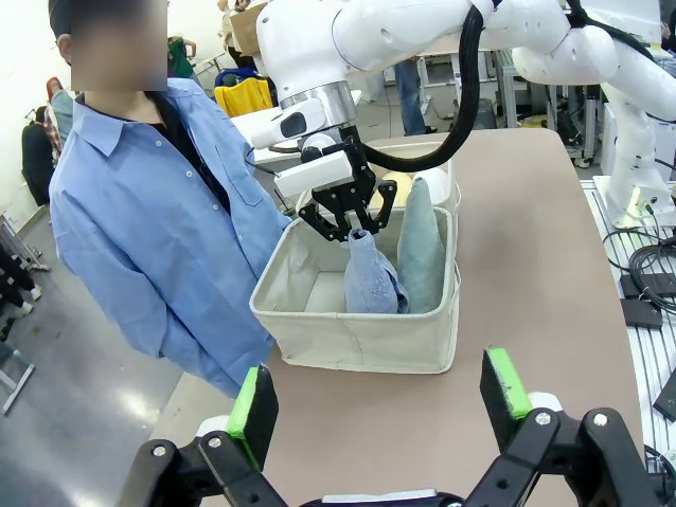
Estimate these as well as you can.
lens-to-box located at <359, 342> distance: 0.517 metres.
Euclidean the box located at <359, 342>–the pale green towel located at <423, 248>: 0.159 metres.
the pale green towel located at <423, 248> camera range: 0.535 metres.
